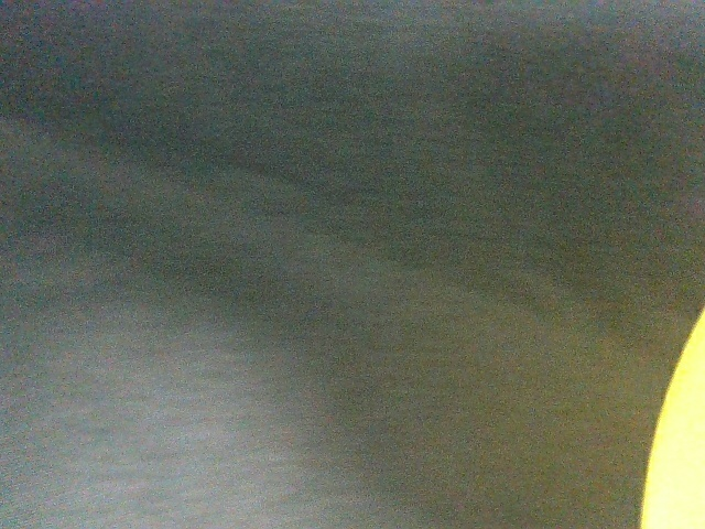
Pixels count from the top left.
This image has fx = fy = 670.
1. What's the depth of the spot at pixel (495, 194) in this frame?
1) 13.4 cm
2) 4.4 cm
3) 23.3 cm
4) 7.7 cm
1
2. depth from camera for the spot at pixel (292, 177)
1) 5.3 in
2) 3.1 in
1
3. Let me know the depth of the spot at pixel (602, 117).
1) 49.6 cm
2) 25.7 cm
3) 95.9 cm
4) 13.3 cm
4
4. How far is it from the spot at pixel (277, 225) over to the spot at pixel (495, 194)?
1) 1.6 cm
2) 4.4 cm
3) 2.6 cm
2
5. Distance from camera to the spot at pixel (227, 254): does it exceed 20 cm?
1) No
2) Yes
1
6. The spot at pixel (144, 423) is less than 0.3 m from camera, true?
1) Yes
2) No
1
